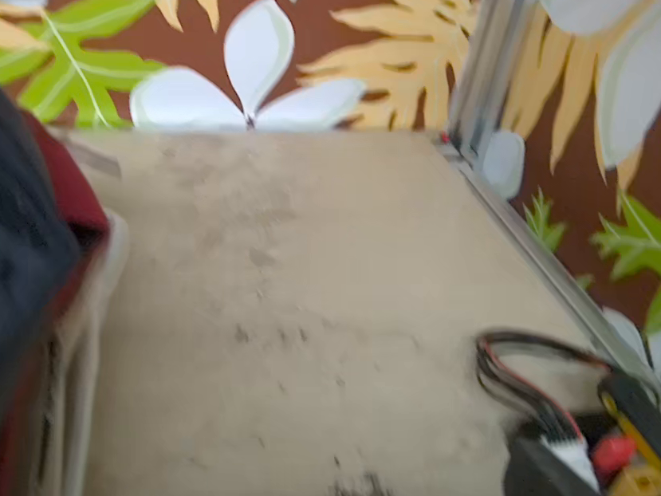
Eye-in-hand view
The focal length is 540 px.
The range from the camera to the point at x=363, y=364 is 304 mm.
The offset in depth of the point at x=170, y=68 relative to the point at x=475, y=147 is -107 mm.
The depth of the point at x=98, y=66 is 446 mm.
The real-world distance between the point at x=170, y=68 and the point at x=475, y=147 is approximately 317 mm.
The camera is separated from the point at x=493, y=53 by 516 mm.
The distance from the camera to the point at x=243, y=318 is 311 mm.
